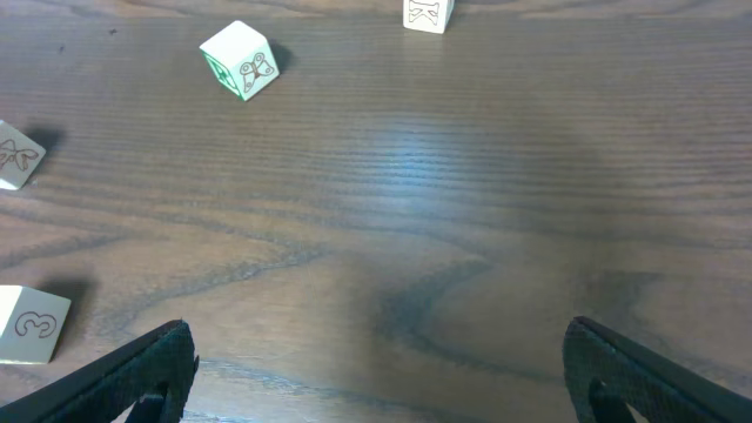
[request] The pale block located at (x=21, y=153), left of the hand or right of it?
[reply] In this image, the pale block located at (x=21, y=153) sits on the gripper's left.
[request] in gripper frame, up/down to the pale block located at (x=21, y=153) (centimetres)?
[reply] From the hand camera's perspective, the pale block located at (x=21, y=153) is offset from the gripper centerline by 0.7 cm up.
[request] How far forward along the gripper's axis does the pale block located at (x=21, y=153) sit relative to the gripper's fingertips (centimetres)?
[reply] Projected onto the approach axis, the distance from the fingertips to the pale block located at (x=21, y=153) comes to 15.0 cm.
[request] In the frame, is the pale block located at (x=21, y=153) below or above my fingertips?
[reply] The pale block located at (x=21, y=153) appears above the fingertips in the frame.
